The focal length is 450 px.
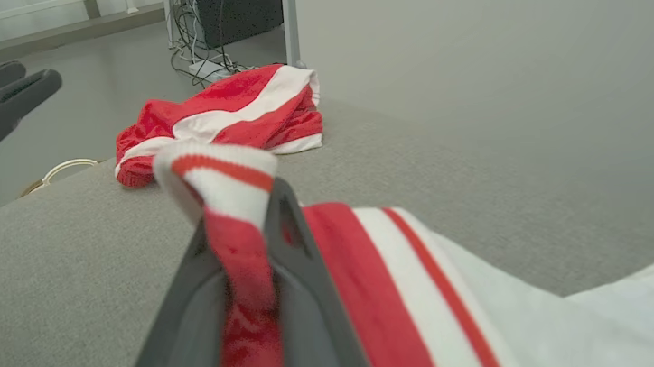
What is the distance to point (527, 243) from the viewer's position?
31.4 cm

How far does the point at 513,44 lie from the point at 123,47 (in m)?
2.279

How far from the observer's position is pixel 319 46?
0.998 metres

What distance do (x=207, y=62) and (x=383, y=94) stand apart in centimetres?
125.8

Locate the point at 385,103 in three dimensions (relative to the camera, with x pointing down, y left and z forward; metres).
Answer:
(-0.162, -0.113, 0.902)

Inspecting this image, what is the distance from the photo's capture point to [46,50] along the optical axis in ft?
8.098

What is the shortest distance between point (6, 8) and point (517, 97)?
112.69 inches

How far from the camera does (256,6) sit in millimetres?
2068

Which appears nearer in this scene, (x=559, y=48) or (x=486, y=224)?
(x=486, y=224)

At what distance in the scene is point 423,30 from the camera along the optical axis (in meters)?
0.771

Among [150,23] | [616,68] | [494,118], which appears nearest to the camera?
[616,68]

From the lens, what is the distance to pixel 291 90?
464 millimetres

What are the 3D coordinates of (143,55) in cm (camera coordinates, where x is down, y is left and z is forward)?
(-67.1, 95.2, 216.2)

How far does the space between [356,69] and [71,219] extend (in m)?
0.694

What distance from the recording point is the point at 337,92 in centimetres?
101.0

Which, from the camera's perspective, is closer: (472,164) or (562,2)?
(472,164)

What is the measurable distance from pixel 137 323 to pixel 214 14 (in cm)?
195.7

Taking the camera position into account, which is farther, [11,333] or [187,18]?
[187,18]

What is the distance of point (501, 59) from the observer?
685 mm

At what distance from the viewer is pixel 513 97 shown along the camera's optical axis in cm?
69.6

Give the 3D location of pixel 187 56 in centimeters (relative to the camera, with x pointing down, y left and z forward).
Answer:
(-63.3, 68.5, 208.5)

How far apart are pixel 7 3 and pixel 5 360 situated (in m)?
2.903

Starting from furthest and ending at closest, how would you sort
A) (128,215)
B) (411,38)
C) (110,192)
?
(411,38)
(110,192)
(128,215)
